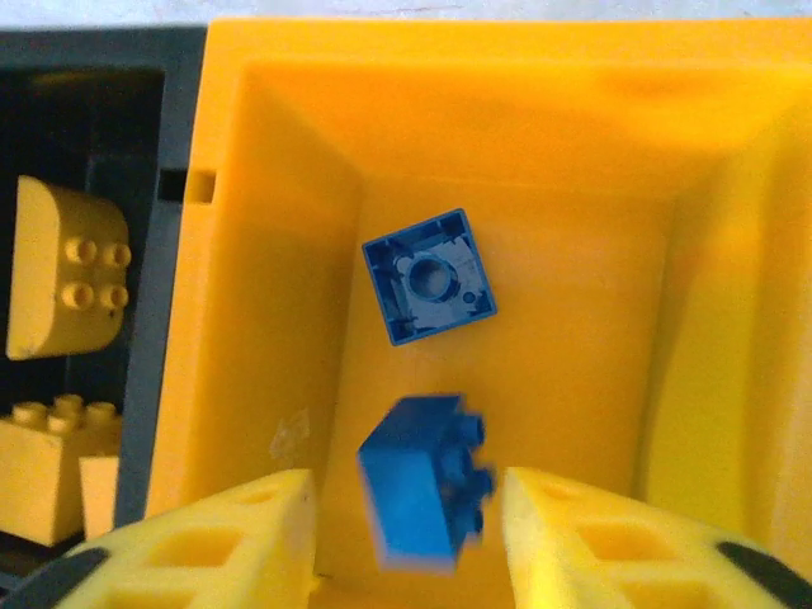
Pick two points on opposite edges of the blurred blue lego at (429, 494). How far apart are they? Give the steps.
Actual size ~ 4.5 cm
Edge pixels: (414, 398), (441, 567)
Apparent size = sqrt((441 - 414)**2 + (567 - 398)**2) = 171 px
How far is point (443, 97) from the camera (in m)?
0.101
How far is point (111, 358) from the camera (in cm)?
20.1
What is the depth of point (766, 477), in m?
0.080
